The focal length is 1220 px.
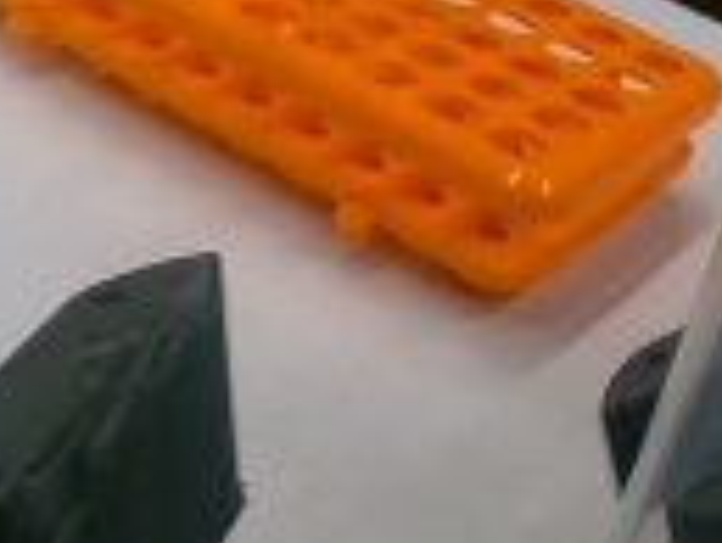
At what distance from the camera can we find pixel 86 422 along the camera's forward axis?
0.081 metres

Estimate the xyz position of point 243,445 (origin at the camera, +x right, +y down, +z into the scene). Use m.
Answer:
(-0.027, 0.041, 0.292)

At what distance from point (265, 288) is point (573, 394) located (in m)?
0.089

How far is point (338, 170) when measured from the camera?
35.9 cm

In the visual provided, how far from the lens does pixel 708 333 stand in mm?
137

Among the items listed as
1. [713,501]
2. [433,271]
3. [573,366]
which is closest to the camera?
[713,501]

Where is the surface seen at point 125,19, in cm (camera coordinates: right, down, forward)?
(-7.4, -8.1, 41.0)

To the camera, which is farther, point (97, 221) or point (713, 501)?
point (97, 221)

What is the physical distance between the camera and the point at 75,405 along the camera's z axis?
81 millimetres

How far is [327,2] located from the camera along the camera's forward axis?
0.390 meters

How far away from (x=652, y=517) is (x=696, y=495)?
11 millimetres

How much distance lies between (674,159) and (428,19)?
3.64 inches

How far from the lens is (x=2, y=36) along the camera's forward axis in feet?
1.410

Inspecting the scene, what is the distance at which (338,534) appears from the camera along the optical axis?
0.273 m

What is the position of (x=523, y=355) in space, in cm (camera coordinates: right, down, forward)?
(4.6, 2.3, 33.5)

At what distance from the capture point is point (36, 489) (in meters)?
0.074

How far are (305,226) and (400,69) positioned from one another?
5.4 cm

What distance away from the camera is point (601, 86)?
369 mm

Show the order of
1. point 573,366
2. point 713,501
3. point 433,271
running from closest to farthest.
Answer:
point 713,501 → point 573,366 → point 433,271

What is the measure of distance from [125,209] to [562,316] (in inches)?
5.08

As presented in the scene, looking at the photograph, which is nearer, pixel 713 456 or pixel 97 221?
pixel 713 456
